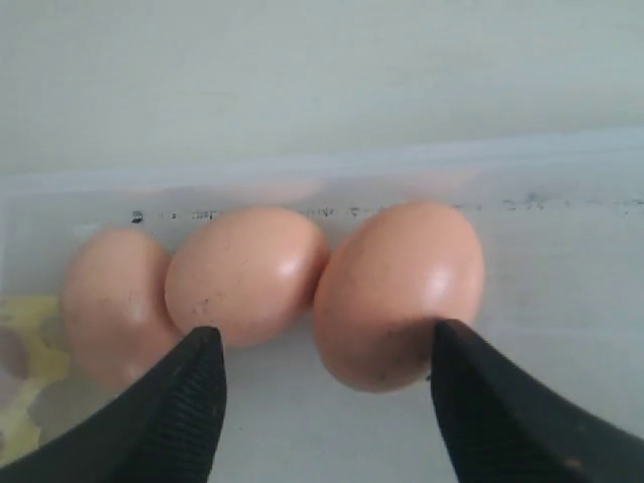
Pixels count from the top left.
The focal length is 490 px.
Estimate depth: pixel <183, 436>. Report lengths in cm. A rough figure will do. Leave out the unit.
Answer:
9
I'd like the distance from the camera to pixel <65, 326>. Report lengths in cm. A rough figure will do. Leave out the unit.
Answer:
17
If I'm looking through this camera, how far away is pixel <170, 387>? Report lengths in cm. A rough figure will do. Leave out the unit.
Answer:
9
